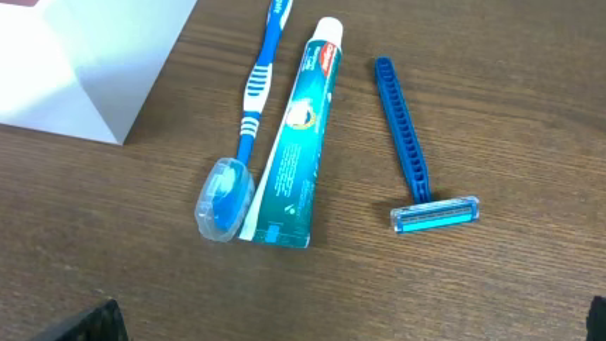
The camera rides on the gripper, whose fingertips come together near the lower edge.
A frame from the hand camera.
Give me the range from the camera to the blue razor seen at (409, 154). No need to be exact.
Roughly 0.25 meters.
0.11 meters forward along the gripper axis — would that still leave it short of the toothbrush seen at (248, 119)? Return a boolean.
True
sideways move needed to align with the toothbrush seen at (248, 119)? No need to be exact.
0.05 meters left.
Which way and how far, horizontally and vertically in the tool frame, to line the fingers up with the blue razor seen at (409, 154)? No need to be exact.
0.03 meters right and 0.03 meters down.
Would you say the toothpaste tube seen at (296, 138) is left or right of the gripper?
Left.
